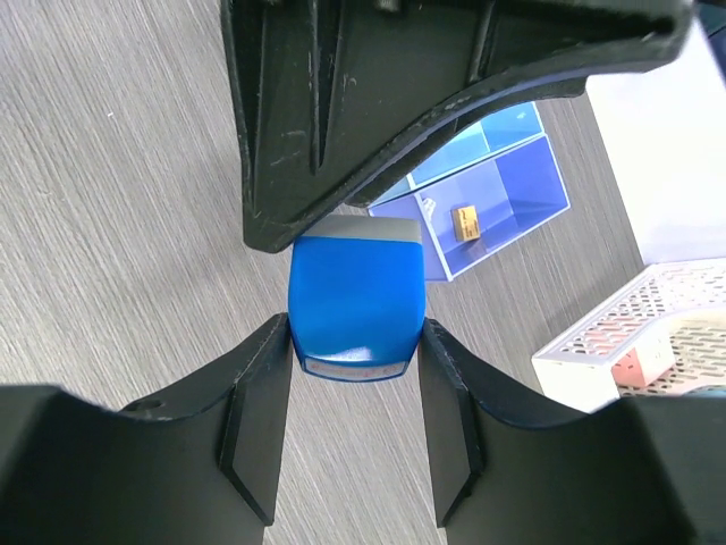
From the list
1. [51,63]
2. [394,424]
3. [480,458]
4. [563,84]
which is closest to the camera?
[480,458]

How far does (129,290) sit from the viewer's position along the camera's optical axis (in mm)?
314

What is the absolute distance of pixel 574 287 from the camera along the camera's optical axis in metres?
0.517

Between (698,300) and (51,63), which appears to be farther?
(698,300)

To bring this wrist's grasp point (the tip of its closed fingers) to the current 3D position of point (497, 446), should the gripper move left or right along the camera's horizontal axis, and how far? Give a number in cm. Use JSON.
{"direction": "right", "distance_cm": 2.1}

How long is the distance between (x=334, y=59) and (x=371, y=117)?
0.67 inches

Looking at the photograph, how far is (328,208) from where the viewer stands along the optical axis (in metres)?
0.132

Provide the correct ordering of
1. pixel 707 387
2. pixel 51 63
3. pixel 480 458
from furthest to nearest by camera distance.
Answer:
pixel 707 387
pixel 51 63
pixel 480 458

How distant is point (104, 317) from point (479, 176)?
0.360 meters

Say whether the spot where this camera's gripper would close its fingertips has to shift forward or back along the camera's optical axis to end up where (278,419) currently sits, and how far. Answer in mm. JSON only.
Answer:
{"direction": "back", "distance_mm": 32}

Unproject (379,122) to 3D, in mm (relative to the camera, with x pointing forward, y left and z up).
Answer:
(115, -4, 39)

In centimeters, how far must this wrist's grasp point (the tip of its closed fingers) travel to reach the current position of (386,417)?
27.2

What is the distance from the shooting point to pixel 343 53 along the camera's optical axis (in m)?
0.112

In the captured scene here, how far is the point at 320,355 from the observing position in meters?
0.125

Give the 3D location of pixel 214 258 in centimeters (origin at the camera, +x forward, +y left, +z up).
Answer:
(34.1, 11.5, 1.1)

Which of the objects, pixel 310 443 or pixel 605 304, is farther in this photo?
pixel 605 304

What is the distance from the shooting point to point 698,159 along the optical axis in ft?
1.626

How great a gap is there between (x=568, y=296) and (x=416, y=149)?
0.449 m

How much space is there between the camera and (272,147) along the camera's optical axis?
0.129 m

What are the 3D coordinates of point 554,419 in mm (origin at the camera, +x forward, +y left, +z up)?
(65, -28, -22)

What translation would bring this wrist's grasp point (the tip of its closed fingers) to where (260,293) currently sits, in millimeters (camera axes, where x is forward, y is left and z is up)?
(205, 80, 1)

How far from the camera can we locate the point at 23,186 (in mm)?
290

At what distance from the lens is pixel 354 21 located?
0.107 m

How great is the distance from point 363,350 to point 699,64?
0.542 metres

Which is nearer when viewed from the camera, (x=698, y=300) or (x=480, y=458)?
(x=480, y=458)

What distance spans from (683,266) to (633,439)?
2.062ft

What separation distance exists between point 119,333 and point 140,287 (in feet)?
0.112
